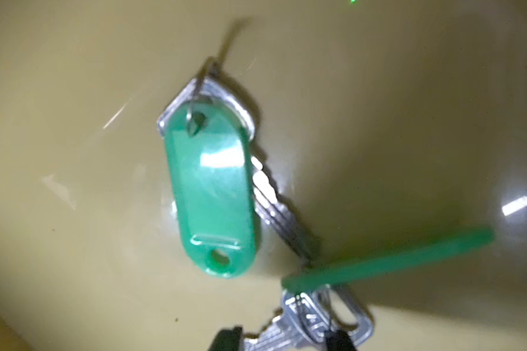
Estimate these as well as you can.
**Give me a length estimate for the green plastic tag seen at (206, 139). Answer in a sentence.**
The longest measurement of the green plastic tag seen at (206, 139) is around 2 inches.

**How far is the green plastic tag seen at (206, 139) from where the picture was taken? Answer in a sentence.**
The green plastic tag seen at (206, 139) is at a depth of 4 inches.

